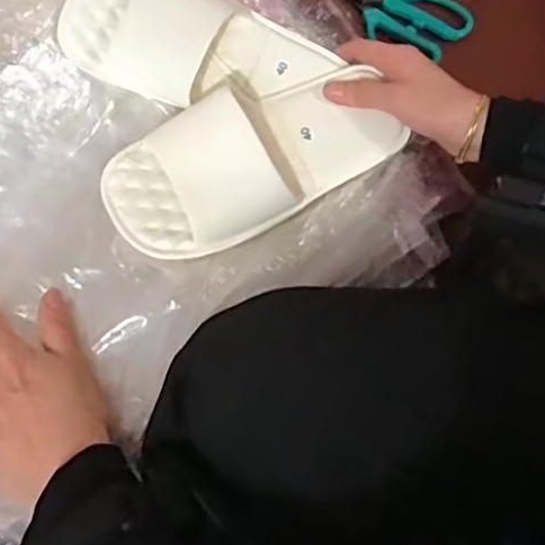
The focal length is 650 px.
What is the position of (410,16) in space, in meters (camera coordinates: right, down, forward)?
(0.126, -0.234, 0.560)

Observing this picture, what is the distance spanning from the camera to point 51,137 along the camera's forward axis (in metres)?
0.48

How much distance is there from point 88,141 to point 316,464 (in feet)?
0.92

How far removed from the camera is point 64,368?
16.82 inches

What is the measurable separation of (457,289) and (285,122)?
6.87 inches

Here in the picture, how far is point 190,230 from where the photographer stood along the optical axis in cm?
46.3

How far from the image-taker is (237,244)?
471 mm

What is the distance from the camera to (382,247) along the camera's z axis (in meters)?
0.46

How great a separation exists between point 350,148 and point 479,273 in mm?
132

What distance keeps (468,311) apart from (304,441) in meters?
0.13

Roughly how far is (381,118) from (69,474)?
1.044ft

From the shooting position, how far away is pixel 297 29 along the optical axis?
1.670ft

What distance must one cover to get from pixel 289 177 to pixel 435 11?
22.6 centimetres

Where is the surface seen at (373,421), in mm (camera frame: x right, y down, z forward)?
(61, 87, 424)

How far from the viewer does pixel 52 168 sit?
0.48 metres

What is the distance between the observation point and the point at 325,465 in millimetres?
413

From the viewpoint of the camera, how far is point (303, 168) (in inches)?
19.13

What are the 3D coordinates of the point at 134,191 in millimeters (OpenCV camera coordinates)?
(-101, -61, 469)
